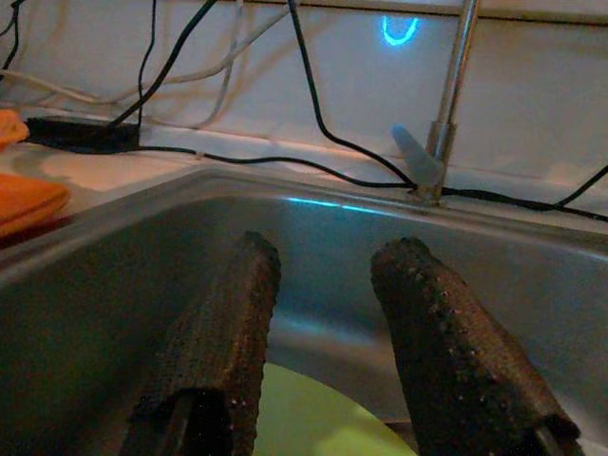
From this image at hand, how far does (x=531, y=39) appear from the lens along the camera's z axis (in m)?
0.398

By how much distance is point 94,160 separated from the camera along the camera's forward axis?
0.468 m

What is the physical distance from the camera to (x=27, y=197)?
0.243 meters

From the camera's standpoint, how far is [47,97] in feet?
1.845

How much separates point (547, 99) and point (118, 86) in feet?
1.780

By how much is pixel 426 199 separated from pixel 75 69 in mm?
514

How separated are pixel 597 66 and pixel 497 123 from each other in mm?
105

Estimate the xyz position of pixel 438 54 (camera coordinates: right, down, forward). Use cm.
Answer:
(14.8, -18.4, 41.3)

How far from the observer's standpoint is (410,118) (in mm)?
445

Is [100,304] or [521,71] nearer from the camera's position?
[100,304]

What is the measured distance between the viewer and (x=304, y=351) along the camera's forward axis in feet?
1.397

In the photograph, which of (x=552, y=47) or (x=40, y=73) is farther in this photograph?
(x=40, y=73)

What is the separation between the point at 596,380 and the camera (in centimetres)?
35.2

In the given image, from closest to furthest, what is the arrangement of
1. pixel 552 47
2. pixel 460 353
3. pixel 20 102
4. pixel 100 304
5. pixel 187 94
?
pixel 460 353
pixel 100 304
pixel 552 47
pixel 187 94
pixel 20 102

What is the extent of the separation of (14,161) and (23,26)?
252 millimetres

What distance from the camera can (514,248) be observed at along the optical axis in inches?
14.87

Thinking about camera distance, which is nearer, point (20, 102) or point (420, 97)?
point (420, 97)

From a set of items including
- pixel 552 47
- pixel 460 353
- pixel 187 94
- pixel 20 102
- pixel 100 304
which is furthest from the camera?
pixel 20 102

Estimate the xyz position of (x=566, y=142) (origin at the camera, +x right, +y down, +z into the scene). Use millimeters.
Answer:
(298, -90, 424)

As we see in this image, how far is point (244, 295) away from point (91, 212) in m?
0.280

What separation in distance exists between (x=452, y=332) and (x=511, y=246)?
1.188 feet

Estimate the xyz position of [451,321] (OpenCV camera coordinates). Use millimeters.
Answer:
(26, 18, 67)

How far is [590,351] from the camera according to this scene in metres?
0.356
